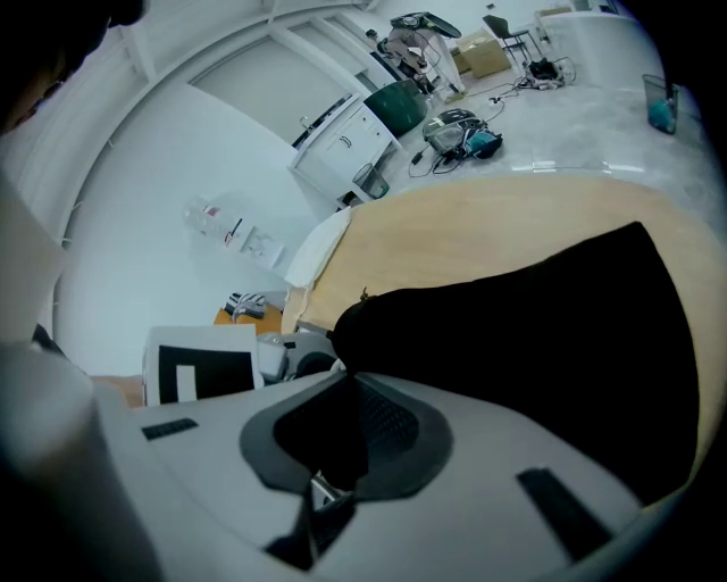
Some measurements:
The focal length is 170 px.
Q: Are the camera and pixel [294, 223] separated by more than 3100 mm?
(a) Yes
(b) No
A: b
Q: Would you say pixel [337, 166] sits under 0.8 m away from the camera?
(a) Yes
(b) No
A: b
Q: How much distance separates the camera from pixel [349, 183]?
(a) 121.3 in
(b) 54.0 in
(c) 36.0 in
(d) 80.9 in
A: b
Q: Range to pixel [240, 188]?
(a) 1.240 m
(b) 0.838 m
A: a
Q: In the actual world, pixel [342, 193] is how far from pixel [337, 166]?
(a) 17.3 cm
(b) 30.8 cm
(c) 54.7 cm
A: b
